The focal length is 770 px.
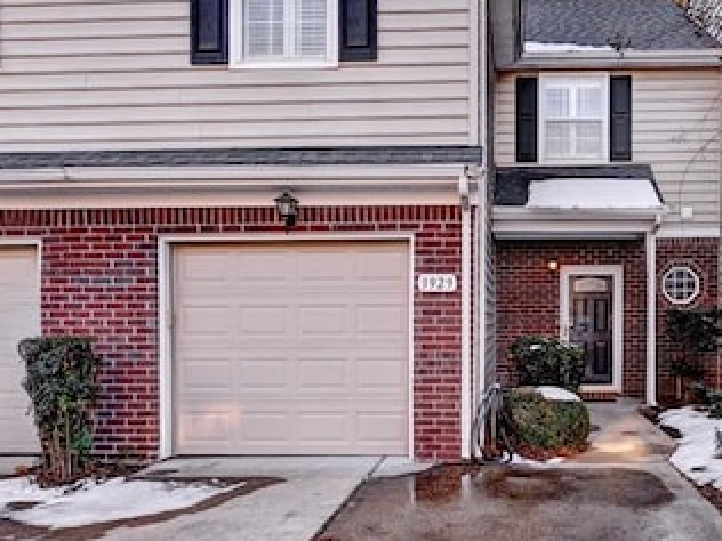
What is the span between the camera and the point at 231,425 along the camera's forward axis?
7601mm

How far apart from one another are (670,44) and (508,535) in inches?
358

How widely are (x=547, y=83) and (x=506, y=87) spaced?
2.14 ft

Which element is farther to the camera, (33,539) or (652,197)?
(652,197)

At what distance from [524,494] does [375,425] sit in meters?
1.79

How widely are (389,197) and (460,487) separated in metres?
2.58

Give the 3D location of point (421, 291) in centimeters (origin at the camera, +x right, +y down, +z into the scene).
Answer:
(57, 18, 697)

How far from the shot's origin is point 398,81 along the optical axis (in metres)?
7.01

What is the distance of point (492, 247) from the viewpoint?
10967 millimetres

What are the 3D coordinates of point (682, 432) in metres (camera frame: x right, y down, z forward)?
(3.62, 1.84, 8.31)

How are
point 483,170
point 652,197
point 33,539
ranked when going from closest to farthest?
point 33,539, point 483,170, point 652,197

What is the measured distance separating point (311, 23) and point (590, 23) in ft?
24.5

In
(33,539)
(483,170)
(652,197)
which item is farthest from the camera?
(652,197)

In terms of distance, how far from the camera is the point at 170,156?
7.29 metres

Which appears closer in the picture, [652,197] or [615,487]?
[615,487]

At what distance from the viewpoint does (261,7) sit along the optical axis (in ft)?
24.0

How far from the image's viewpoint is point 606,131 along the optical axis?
11.5 m

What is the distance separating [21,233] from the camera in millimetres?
7855

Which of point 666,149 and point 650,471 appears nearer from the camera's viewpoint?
point 650,471

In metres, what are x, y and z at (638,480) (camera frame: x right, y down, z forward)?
(2.32, 1.76, 6.23)

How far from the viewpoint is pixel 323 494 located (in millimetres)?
6163

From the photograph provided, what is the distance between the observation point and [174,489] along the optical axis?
6.59 meters

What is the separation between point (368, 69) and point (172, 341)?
3.11 meters
